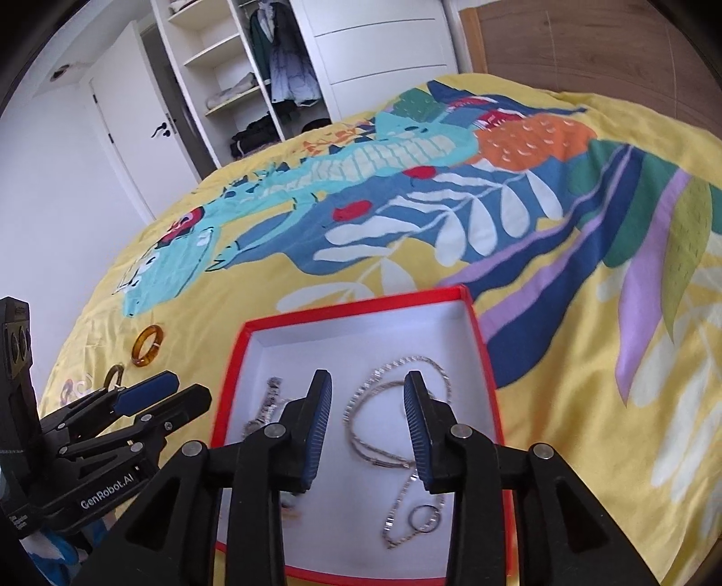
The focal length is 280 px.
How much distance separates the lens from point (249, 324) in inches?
9.79

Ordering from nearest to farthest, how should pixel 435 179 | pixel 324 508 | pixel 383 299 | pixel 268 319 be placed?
pixel 324 508 → pixel 383 299 → pixel 268 319 → pixel 435 179

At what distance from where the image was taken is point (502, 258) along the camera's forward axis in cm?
25.6

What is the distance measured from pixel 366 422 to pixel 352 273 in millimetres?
164

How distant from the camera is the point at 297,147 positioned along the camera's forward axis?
88.1 cm

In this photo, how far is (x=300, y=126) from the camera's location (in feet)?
4.969

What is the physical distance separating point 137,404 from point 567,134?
59.3 cm

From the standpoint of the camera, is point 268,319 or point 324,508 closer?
point 324,508

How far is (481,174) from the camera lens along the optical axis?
379 mm

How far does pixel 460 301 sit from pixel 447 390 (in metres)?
0.071

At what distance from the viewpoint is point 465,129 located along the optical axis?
0.495 meters

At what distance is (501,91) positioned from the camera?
0.503 meters

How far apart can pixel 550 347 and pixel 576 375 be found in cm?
3.8

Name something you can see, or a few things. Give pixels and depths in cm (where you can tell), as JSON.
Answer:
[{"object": "amber bangle", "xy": [148, 346]}, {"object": "chain", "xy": [424, 516]}, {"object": "red-rimmed white box", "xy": [490, 383], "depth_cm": 15.6}, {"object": "brown bangle", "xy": [113, 372]}]

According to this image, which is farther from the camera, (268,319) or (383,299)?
(268,319)

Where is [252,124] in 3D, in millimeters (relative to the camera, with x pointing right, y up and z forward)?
(-669, 1061, 1252)

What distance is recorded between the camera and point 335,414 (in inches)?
8.13

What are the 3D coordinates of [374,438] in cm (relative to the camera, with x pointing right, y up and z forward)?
(0.5, -9.6, 18.7)
